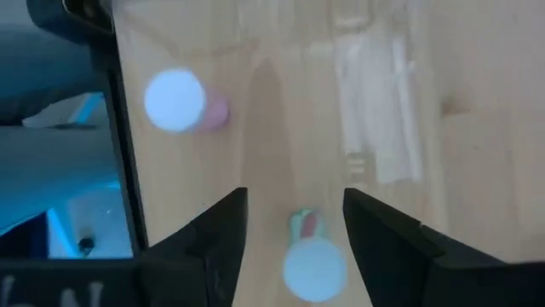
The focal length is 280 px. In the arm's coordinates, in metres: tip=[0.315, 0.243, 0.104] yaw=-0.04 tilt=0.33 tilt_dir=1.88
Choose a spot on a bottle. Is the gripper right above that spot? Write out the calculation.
Bottle: at (314, 261)
Spot straight below the gripper: (301, 175)
Gap right in the image ≈ 0.007 m
Gap up in the image ≈ -0.029 m
Image right, in the arm's axes = (cos(yaw), sin(yaw)) = (cos(-0.04), sin(-0.04)) = (0.999, -0.040)
Image up, in the arm's axes = (-sin(yaw), cos(yaw)) = (0.040, 0.999)
Move = gap right × image right + gap up × image up = 0.007 × (0.999, -0.040) + (-0.029) × (0.040, 0.999) = (0.006, -0.029) m
New position = tip + move = (0.315, 0.243) + (0.006, -0.029) = (0.321, 0.214) m
Distance to move = √(0.006² + (-0.029)²) = 0.030 m
Lined up (within 0.02 m)? 0.030 ≥ 0.02, so no
